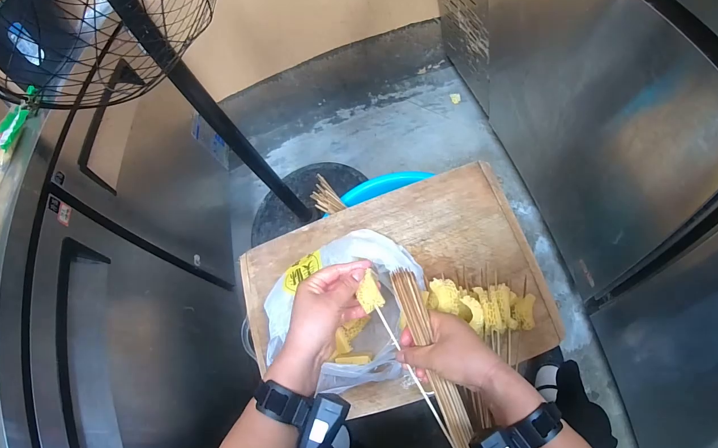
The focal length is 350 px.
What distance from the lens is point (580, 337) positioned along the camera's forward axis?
0.721m

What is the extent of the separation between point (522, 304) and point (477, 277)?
0.087 m

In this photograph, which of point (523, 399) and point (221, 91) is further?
point (221, 91)

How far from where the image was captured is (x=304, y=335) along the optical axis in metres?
0.340

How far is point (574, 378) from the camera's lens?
0.452 meters

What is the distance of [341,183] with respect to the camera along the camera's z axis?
40.84 inches

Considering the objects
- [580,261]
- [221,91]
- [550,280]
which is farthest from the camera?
[221,91]

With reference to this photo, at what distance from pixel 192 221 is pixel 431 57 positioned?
3.095 ft

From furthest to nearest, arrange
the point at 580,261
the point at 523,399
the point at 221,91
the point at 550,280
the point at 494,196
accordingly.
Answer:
the point at 221,91, the point at 550,280, the point at 580,261, the point at 494,196, the point at 523,399

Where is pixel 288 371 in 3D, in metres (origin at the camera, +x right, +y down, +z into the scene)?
(-0.074, 0.145, 0.321)

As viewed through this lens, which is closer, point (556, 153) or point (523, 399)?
point (523, 399)

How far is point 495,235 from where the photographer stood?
1.691 feet

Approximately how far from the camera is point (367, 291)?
1.286ft

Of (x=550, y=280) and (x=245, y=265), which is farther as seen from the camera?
(x=550, y=280)

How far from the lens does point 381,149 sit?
113.1 cm

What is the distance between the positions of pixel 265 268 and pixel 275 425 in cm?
34.8

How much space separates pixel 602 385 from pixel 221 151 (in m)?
1.254

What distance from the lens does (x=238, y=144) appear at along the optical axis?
2.230ft

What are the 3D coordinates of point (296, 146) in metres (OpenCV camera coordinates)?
(-0.231, -0.279, 1.231)

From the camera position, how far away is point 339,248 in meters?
0.504

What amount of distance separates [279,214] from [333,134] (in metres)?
0.357

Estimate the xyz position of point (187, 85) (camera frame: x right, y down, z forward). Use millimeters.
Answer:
(-308, -238, 522)

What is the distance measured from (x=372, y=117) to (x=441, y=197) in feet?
2.311
